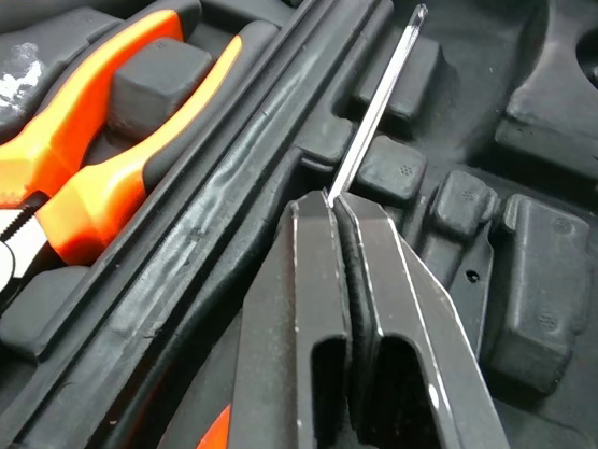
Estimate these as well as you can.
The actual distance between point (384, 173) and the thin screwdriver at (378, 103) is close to 1.0 inches.
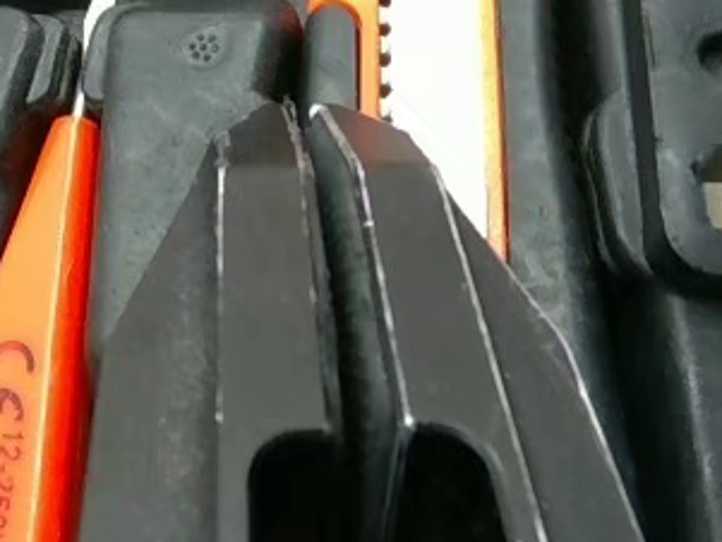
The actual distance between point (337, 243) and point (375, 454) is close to 0.8 inches.
